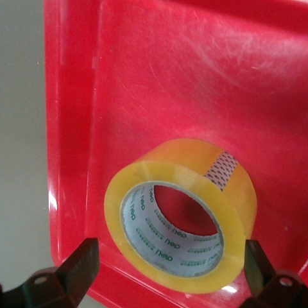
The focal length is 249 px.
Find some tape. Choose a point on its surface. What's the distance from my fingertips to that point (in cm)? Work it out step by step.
Where the fingertips would meet: at (174, 245), depth ≈ 16.4 cm
Tape: at (237, 192), depth ≈ 16.5 cm
Ahead = object depth − fingertip depth = 16.5 − 16.4 = 0.1 cm
Right of the fingertips ≈ 4.2 cm
Down from the fingertips ≈ -3.5 cm
Distance = √(ahead² + right² + down²) = √(0.1² + 4.2² + (-3.5)²) = 5.5 cm
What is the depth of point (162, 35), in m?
0.18
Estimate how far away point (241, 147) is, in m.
0.18
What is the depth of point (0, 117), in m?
0.28
